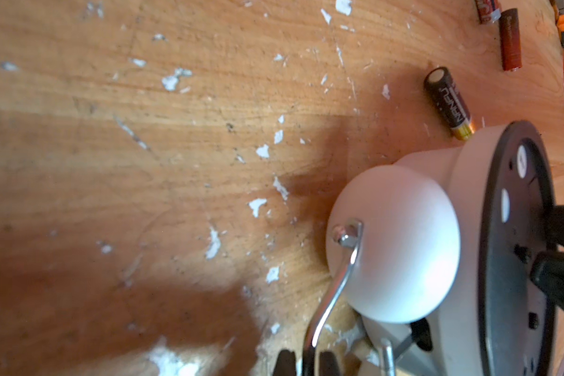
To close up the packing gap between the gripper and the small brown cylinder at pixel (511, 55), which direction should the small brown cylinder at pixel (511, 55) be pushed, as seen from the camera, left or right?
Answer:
Left
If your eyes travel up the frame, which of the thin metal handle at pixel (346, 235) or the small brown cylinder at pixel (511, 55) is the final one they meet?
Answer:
The small brown cylinder
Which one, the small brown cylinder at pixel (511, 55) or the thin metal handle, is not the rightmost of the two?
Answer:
The thin metal handle
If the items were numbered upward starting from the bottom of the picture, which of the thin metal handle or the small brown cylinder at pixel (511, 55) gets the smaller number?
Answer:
The thin metal handle
